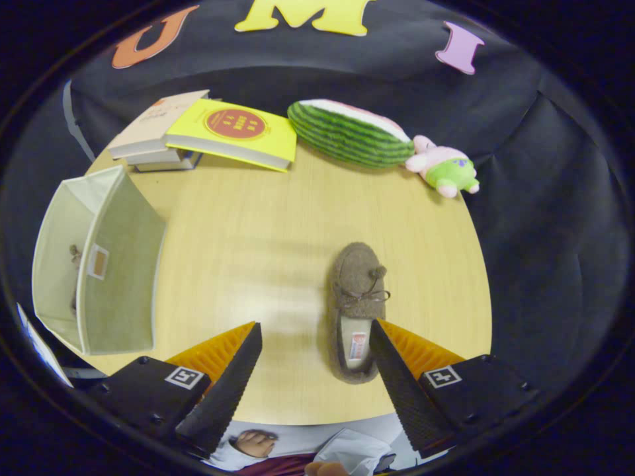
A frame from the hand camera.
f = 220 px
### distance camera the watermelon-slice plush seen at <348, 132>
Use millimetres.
370 mm

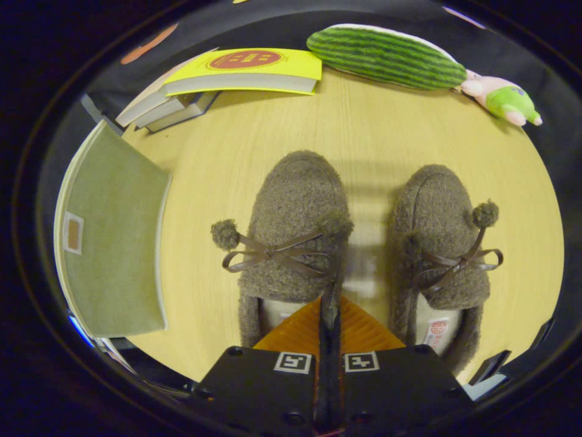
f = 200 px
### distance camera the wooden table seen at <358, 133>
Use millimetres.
228 mm

